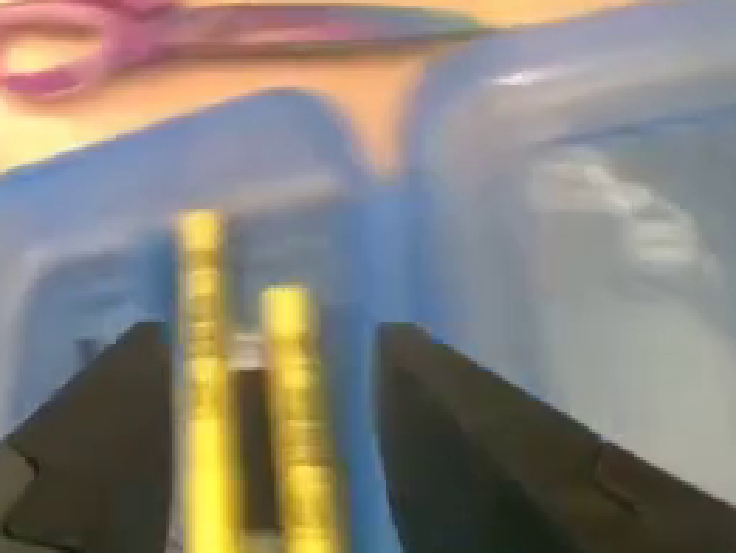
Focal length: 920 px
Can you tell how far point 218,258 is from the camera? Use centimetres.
24.8
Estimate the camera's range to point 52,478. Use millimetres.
64
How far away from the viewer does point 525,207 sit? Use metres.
0.223
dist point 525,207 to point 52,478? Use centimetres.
17.3
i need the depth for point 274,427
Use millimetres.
216
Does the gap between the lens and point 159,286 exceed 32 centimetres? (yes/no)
No.
